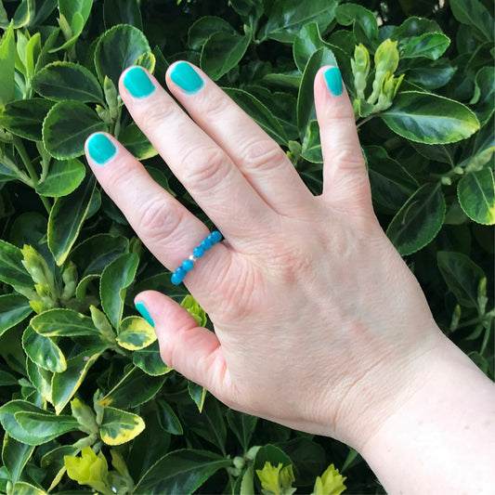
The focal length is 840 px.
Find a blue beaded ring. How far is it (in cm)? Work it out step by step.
Pixel: (195, 256)
Edge pixels: (172, 282), (217, 230)
Span in the image = √((217 − 172)² + (282 − 230)²) = 69 px
Physical span ≈ 3.0 cm
Distance from the camera = focal length × physical span / span in the image = 840 × 3.0 / 69 = 36.5 cm
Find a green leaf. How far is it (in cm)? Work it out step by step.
Pixel: (430, 118)
Edge pixels: (381, 113), (478, 125)
Span in the image = √((478 − 381)² + (125 − 113)²) = 98 px
Physical span ≈ 4.8 cm
Distance from the camera = focal length × physical span / span in the image = 840 × 4.8 / 98 = 41.1 cm
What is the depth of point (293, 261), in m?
0.371
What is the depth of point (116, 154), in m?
0.376
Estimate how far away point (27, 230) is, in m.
0.430
